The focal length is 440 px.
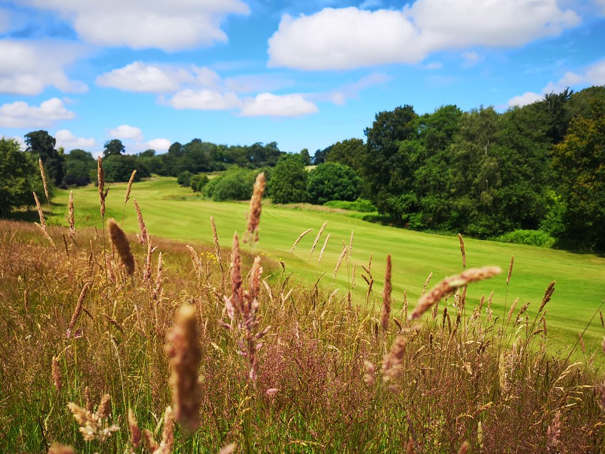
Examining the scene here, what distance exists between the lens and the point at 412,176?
161 ft

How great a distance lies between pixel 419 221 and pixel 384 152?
934 cm

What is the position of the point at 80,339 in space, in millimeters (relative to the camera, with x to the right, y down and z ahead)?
(-1866, 943, 3679)

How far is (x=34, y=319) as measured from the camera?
13.5 ft

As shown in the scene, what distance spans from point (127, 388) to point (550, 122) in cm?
6327

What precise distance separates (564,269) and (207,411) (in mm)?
21335

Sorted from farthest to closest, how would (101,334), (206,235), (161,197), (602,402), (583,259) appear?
(161,197)
(583,259)
(206,235)
(101,334)
(602,402)

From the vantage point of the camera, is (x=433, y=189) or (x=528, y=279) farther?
(x=433, y=189)

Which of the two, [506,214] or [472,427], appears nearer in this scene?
[472,427]

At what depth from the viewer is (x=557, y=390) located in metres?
3.73

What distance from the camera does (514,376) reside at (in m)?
3.68

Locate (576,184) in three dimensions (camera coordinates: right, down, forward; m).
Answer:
(18.62, -2.84, 29.62)

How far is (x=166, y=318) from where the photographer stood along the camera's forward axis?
356 centimetres

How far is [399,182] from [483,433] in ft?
155

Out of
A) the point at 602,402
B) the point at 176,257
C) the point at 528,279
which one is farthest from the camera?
the point at 528,279

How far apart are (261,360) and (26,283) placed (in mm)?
4654

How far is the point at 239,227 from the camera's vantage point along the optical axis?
2771cm

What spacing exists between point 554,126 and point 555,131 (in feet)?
6.43

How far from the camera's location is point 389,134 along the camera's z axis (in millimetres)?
51350

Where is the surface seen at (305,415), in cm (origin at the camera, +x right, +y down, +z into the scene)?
(2, 111, 253)

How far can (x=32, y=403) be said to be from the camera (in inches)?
103

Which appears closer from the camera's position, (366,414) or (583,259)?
(366,414)

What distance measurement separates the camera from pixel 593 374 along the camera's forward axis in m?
4.30
